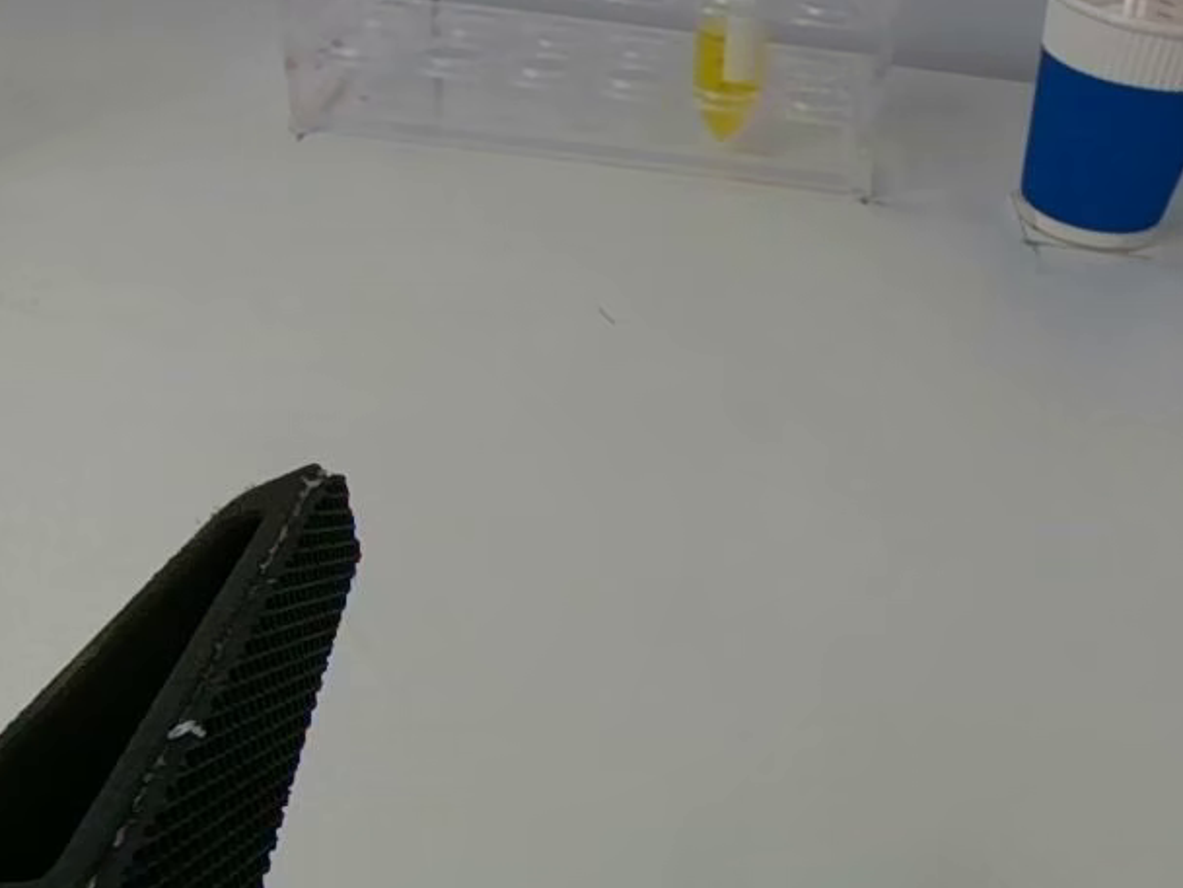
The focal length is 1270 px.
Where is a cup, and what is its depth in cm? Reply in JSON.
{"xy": [1135, 71], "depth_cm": 45.6}
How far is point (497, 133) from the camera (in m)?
0.520
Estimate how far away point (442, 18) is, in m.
0.623
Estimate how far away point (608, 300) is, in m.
0.431
